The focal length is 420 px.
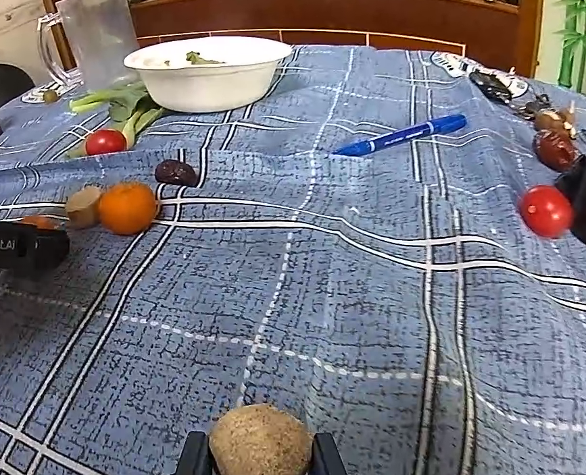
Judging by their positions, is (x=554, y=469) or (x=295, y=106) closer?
(x=554, y=469)

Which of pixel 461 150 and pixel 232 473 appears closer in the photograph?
pixel 232 473

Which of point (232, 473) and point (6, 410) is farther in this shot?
point (6, 410)

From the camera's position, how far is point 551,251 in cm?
19.5

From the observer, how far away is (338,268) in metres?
0.190

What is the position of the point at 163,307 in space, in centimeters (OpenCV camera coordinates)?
(-5.8, 3.0, 17.9)

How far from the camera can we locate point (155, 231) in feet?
0.744

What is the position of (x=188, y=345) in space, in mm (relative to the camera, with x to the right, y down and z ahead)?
(-42, 43, 161)

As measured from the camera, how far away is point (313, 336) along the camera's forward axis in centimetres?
16.0

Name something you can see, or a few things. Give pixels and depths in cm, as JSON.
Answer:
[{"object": "tan round cake", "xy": [260, 451], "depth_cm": 9.6}]

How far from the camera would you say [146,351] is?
16.0 cm

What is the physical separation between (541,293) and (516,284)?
1.4 centimetres

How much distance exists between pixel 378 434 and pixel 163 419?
0.253 feet

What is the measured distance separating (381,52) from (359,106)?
0.198 metres

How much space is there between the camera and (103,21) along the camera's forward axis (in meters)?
0.391

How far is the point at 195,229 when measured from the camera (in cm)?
22.4

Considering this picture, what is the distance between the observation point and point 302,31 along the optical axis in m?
0.865

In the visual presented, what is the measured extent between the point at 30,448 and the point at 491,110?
0.412 m
